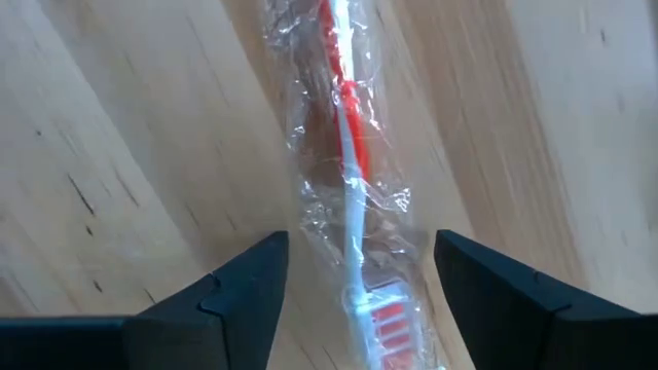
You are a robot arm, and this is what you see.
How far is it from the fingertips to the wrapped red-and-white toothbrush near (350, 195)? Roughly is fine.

Around 2 cm, I'd say.

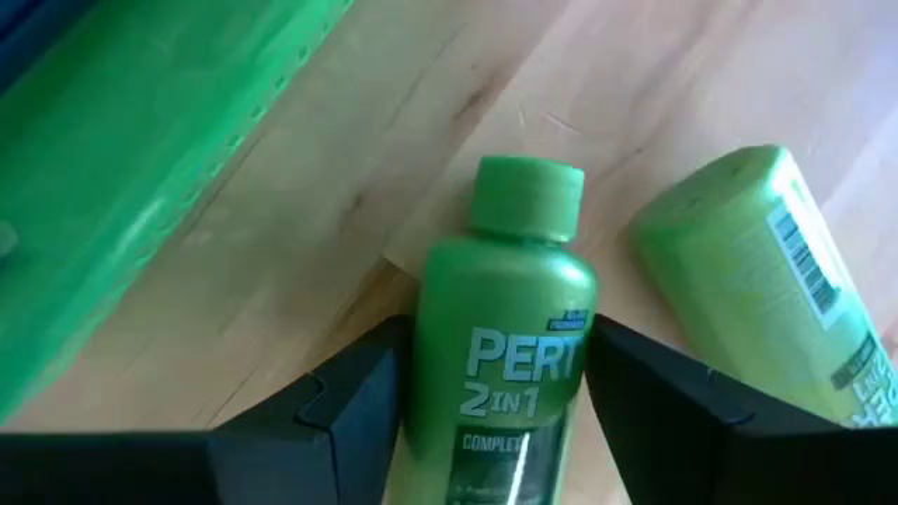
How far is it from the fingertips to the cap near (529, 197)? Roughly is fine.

Around 4 cm, I'd say.

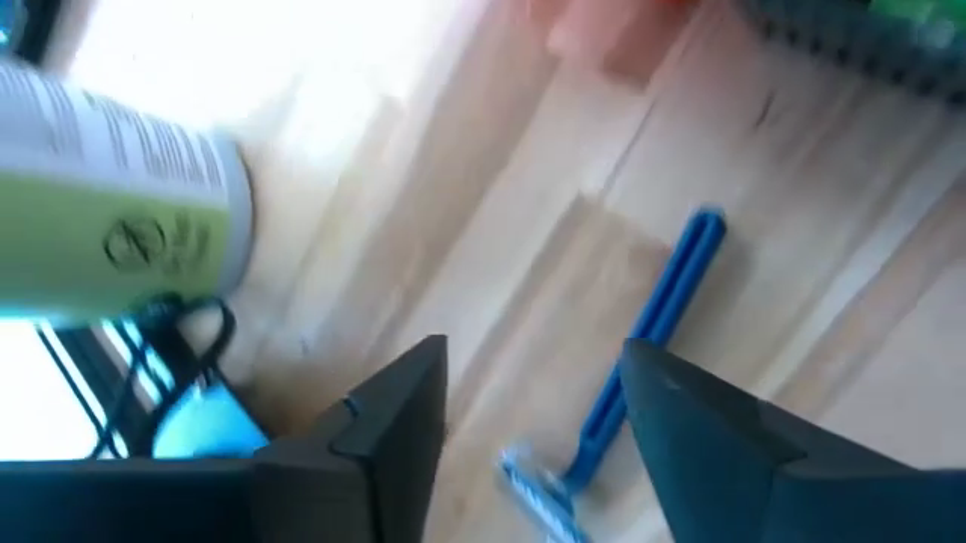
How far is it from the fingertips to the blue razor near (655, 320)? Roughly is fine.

Around 8 cm, I'd say.

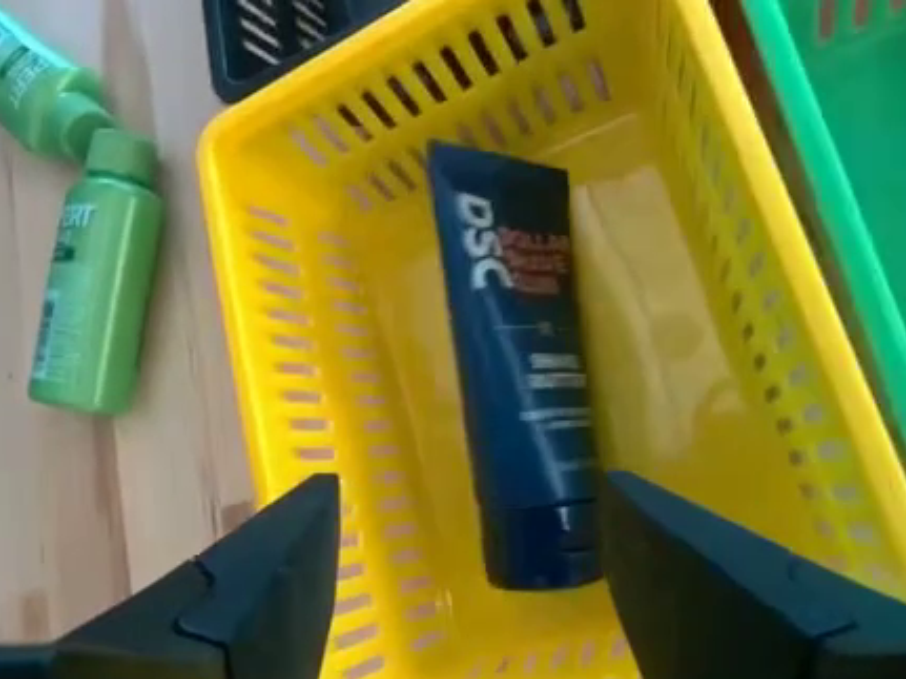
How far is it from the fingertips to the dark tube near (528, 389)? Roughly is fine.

Around 5 cm, I'd say.

